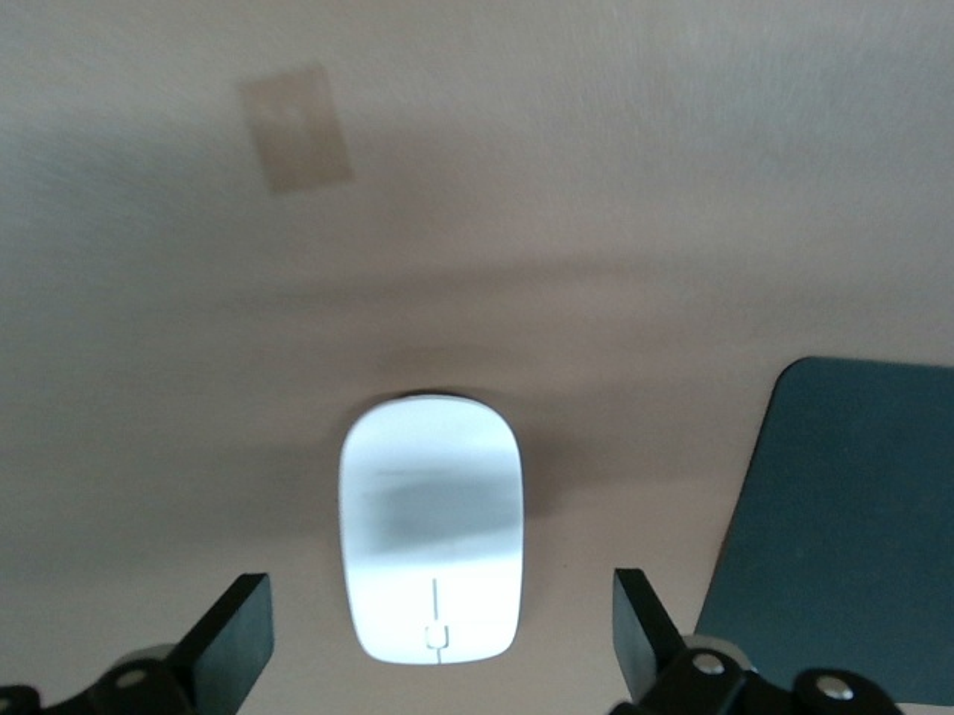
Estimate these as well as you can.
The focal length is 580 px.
Is the gripper going to be short of the white mouse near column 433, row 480 even after moving 4 cm in the direction it points?
No.
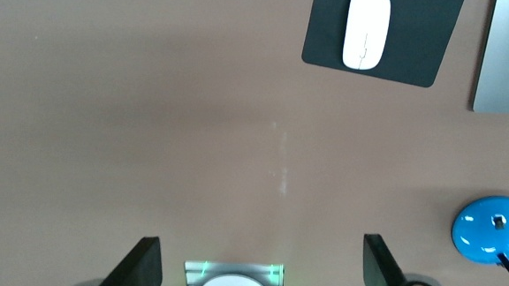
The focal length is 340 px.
Is the gripper going to be short of the white mouse even after moving 75 cm in the direction it points?
No.
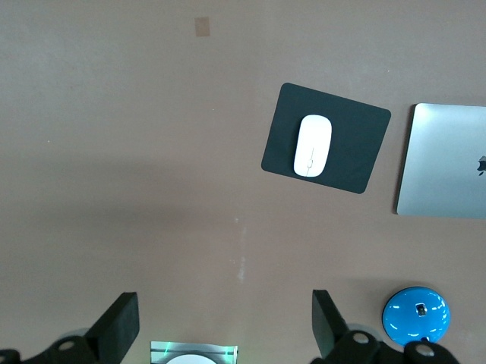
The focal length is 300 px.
Is the gripper going to be short of the white mouse even after moving 18 cm in the direction it points?
Yes.
